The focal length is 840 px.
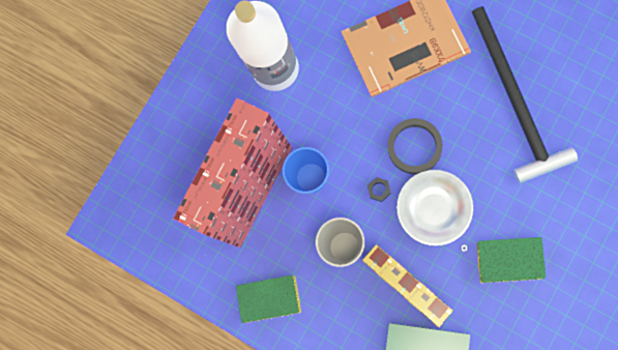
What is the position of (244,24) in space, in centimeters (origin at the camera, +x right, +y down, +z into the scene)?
(-9.8, -23.0, 127.8)

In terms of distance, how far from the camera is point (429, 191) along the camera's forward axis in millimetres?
1494

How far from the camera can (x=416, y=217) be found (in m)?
1.488

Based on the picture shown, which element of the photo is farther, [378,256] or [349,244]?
[349,244]

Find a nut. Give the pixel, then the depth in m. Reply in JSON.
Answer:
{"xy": [374, 183], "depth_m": 1.490}

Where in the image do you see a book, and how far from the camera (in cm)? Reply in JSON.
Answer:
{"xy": [405, 42], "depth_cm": 153.2}

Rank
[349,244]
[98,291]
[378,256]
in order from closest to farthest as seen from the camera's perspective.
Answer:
1. [378,256]
2. [349,244]
3. [98,291]

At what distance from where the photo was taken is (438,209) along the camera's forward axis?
1.487m

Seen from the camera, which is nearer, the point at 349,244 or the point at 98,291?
the point at 349,244

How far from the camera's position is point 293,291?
1.457 meters

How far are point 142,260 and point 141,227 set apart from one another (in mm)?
60

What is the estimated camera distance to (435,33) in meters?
1.528

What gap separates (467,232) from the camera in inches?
58.21

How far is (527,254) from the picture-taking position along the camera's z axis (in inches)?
56.15

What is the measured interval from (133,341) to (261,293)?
2.577ft

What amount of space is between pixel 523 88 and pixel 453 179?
0.713 ft

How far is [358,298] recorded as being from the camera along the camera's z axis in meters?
1.482

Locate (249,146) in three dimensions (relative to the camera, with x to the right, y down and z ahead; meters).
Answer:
(-0.089, -0.043, 1.261)

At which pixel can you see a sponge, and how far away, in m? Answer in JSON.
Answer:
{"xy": [510, 260], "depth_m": 1.428}

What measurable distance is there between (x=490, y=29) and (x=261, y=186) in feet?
1.658
